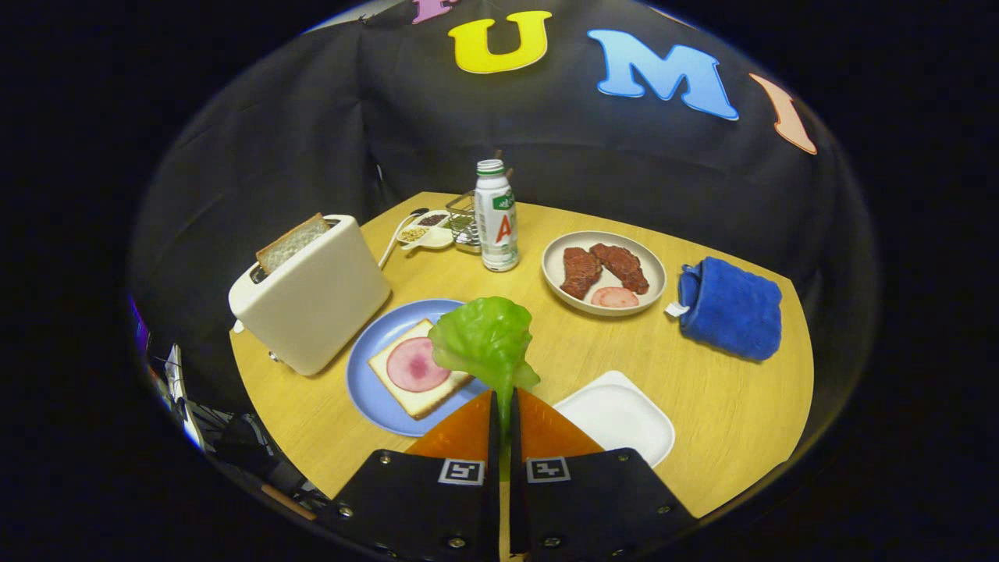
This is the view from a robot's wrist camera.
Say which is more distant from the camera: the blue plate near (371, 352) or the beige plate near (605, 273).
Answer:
the beige plate
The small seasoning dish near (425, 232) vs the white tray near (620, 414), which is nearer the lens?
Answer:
the white tray
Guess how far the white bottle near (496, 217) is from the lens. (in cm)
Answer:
34.8 centimetres
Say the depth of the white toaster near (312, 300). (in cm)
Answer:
23.5 centimetres
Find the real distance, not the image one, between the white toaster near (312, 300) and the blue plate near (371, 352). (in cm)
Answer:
10.9 centimetres
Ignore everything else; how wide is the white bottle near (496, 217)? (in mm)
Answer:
59 millimetres
